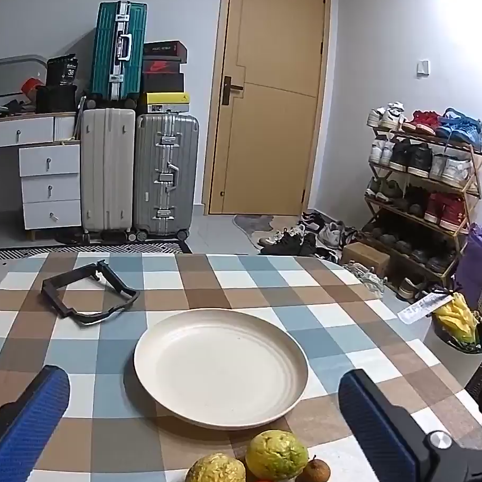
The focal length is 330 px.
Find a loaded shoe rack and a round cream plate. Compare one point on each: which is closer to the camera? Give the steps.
Loaded shoe rack: pixel (424, 192), depth ≈ 156.8 cm
Round cream plate: pixel (159, 361), depth ≈ 42.7 cm
Compare the depths: 42.7 < 156.8
Closer to the camera: round cream plate
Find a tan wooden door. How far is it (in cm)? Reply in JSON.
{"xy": [268, 81], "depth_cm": 239.2}
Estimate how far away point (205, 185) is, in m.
2.652
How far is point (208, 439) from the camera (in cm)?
32.8
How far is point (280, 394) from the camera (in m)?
0.389
